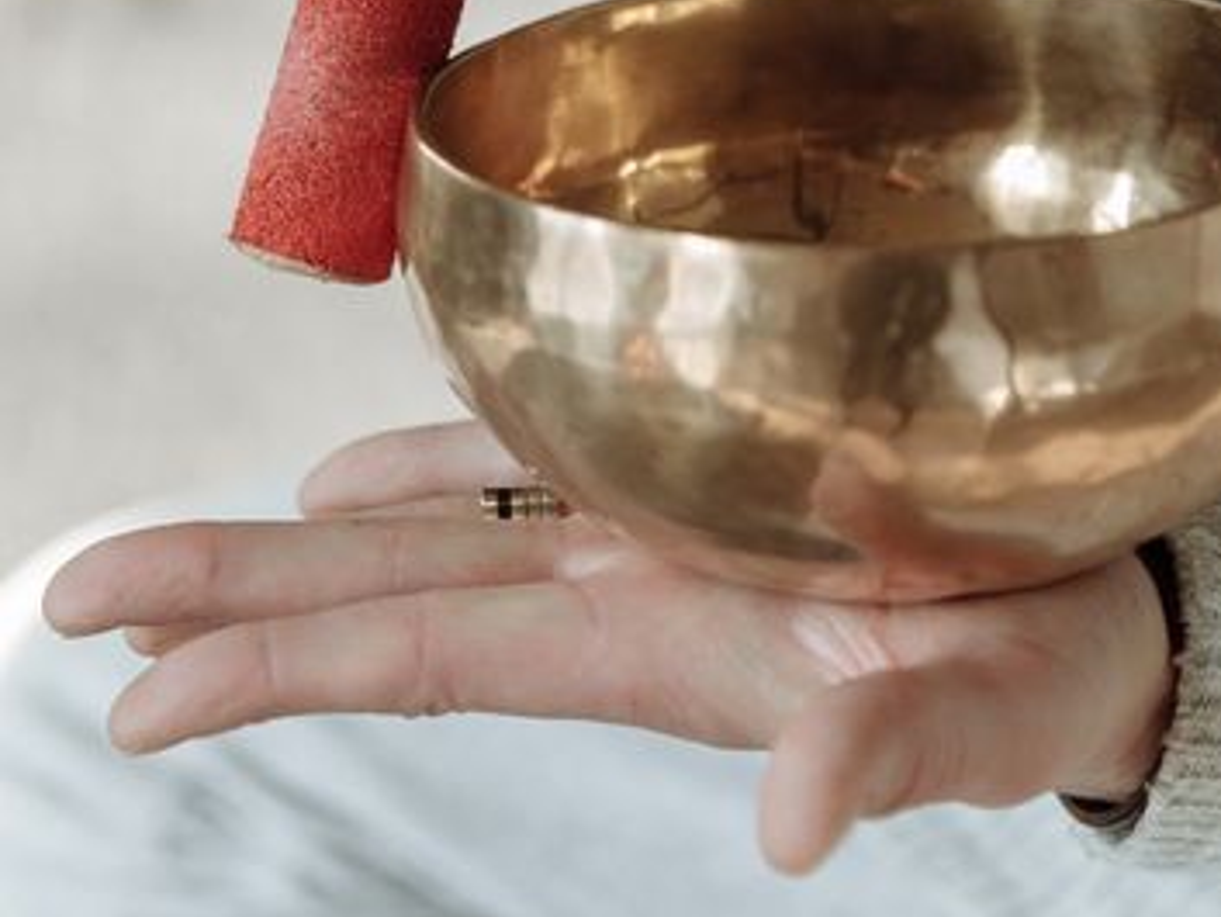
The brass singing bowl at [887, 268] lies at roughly 71 cm from the camera.
